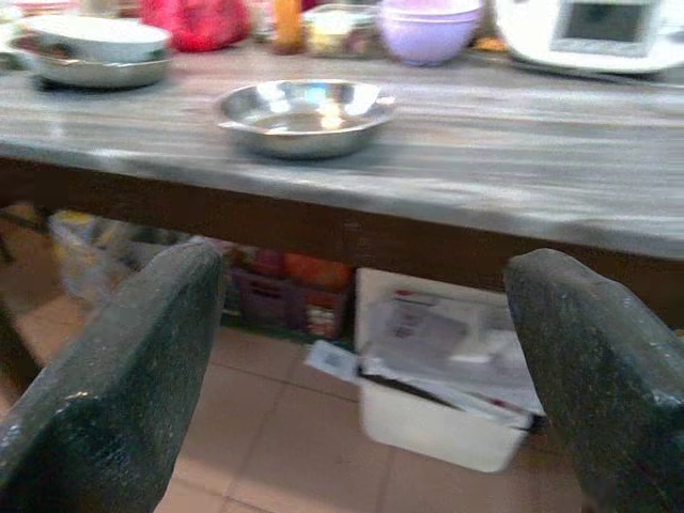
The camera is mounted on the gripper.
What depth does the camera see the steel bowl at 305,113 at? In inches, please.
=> 15.6 inches
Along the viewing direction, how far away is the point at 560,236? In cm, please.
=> 27.1 centimetres
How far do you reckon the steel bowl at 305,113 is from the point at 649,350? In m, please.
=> 0.370 metres
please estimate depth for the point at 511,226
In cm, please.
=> 27.8 centimetres
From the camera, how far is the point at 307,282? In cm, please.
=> 103.9 centimetres
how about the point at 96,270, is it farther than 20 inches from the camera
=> Yes
